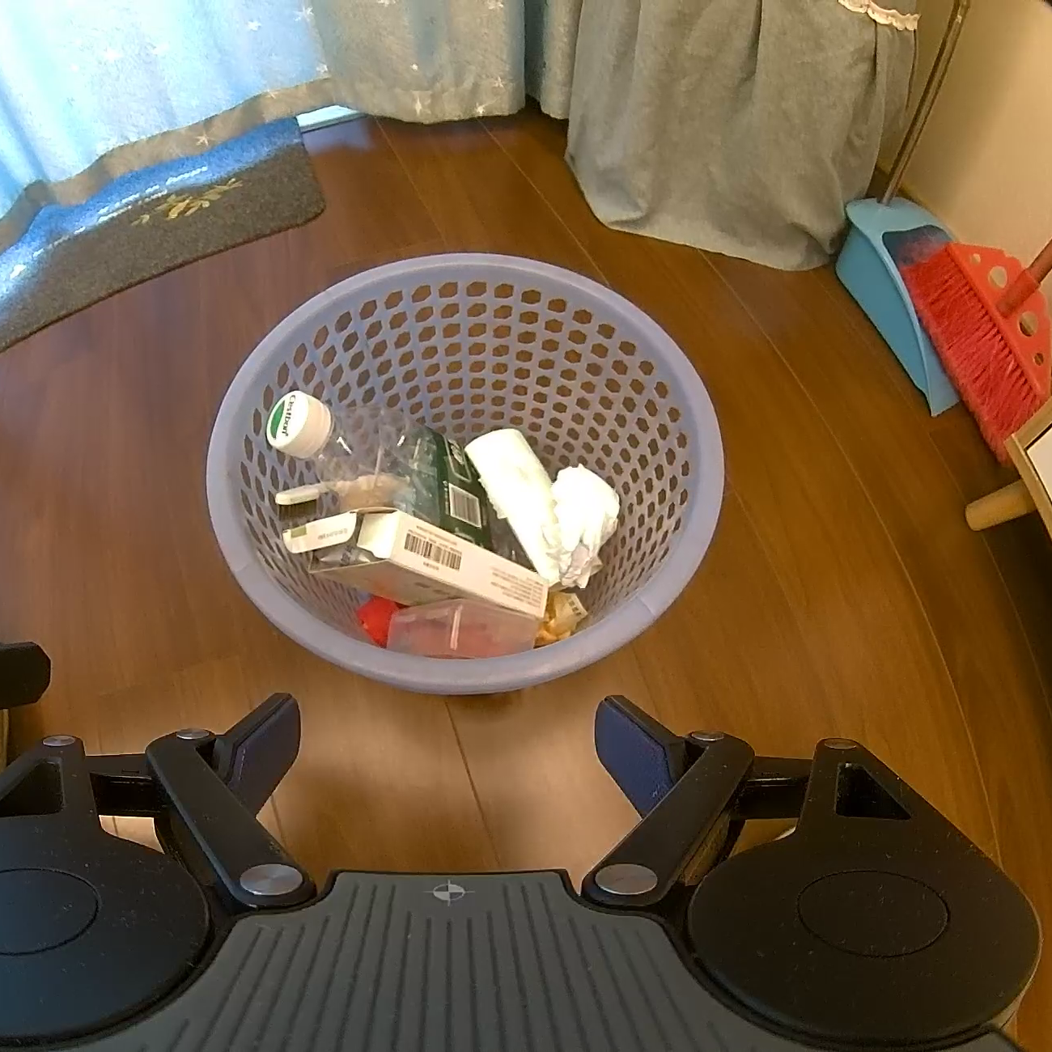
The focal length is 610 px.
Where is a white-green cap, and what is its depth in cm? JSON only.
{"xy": [298, 429], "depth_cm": 27.8}
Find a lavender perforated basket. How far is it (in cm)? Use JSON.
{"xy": [478, 345], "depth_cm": 34.9}
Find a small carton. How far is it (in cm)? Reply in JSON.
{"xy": [388, 553], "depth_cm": 26.7}
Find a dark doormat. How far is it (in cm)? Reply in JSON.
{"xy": [163, 217], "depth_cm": 68.9}
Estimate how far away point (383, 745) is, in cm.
41.4
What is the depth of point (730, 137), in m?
0.479
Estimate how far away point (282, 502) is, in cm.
29.6
